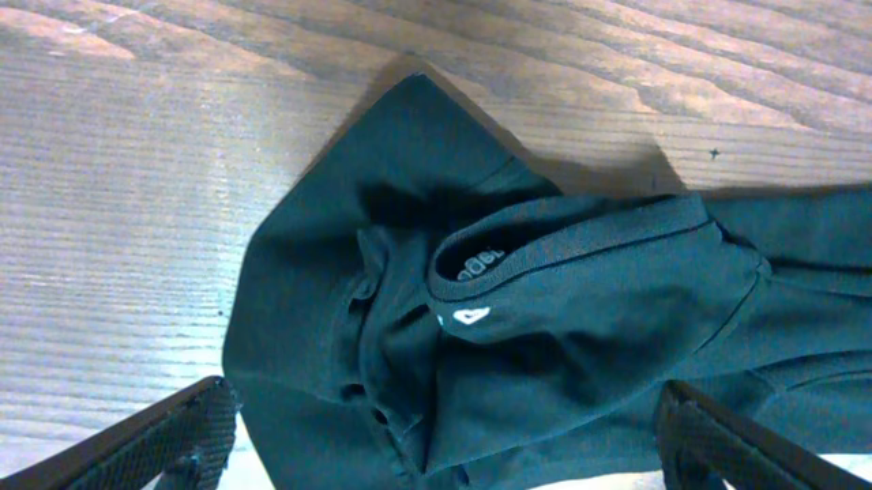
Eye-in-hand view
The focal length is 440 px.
how far from the small white logo at (469, 317) are the gripper tips right now -> 0.106 metres
How far is the fingertip position from the folded fabric at (547, 313)? -> 0.125 metres
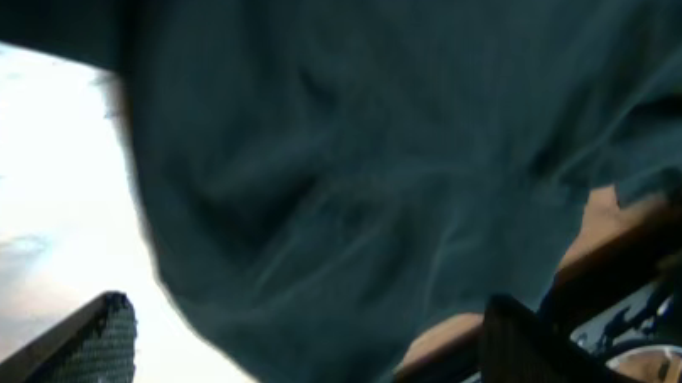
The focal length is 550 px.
how far from the black fabric at (433, 76) are the gripper tips right now -> 0.111 metres
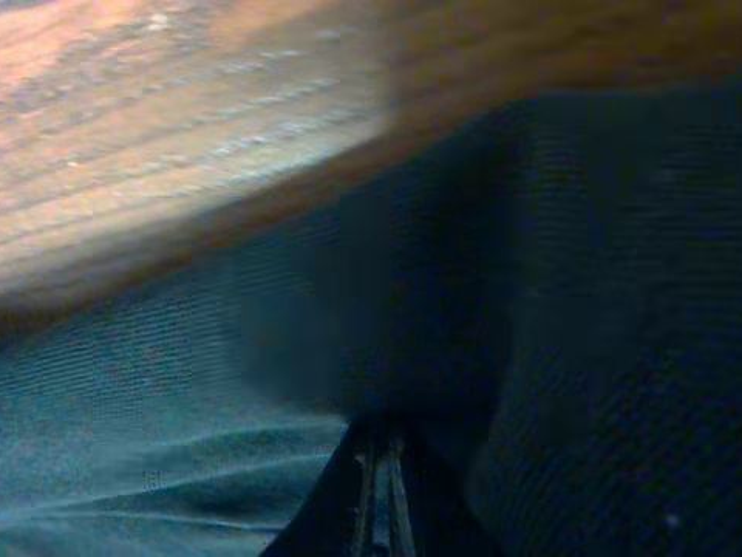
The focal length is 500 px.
how far from the black cloth at (637, 310) are the gripper tips right now -> 0.054 metres
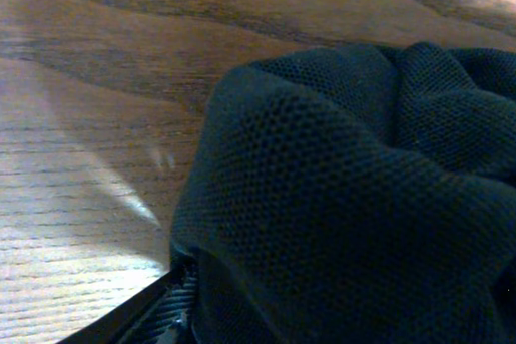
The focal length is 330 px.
how far from the black fabric at (382, 184) are the gripper tips right now -> 0.054 metres
